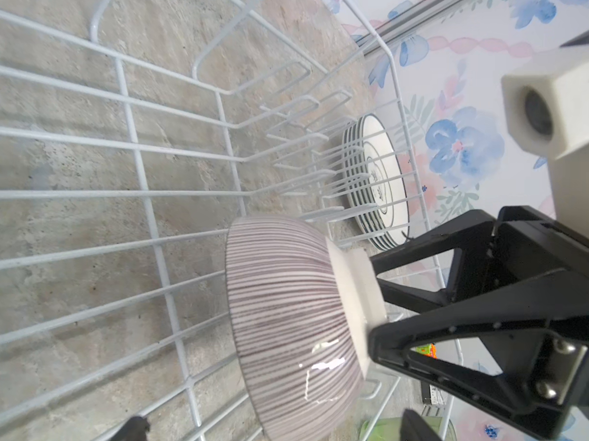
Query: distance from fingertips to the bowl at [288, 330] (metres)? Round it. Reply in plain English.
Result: About 0.04 meters from the bowl at [288, 330].
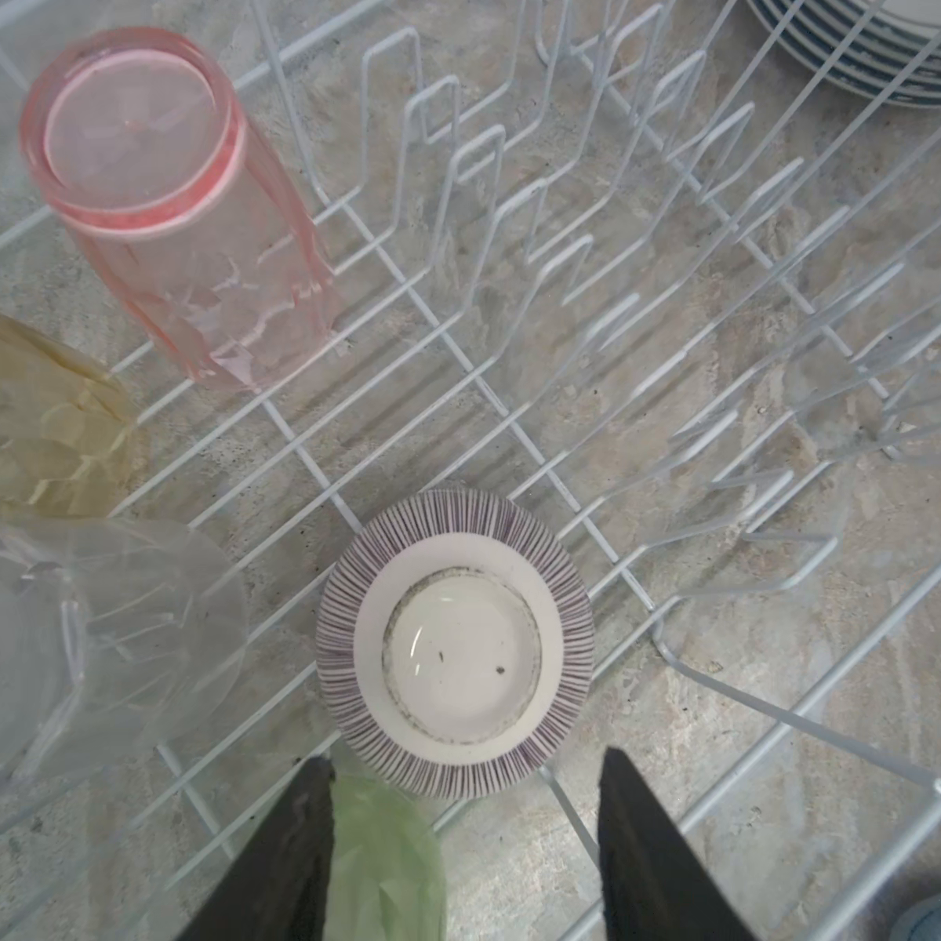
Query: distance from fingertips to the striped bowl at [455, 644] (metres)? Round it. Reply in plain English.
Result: About 0.07 meters from the striped bowl at [455, 644].
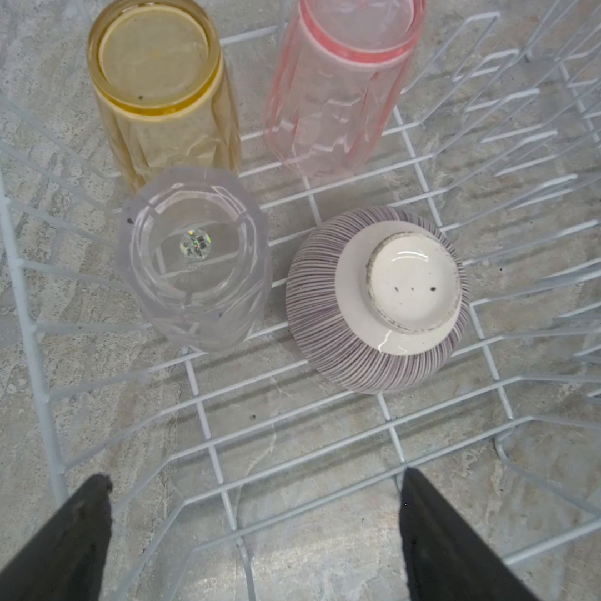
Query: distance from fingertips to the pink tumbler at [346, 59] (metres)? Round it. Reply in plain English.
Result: About 0.18 meters from the pink tumbler at [346, 59].
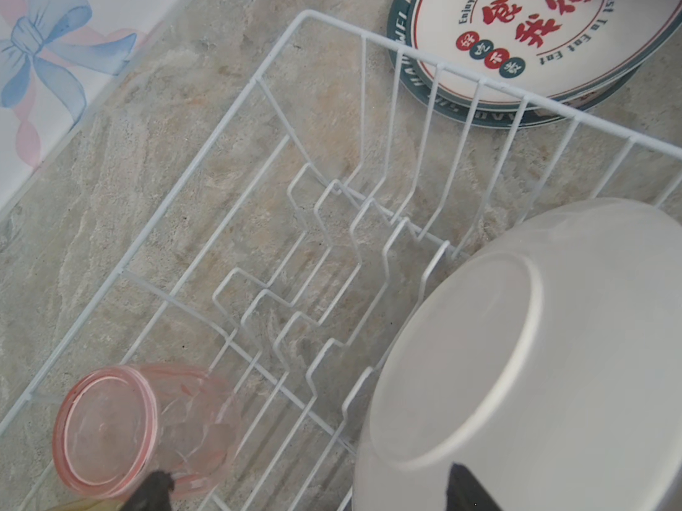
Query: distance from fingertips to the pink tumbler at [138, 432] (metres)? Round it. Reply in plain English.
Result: About 0.15 meters from the pink tumbler at [138, 432].
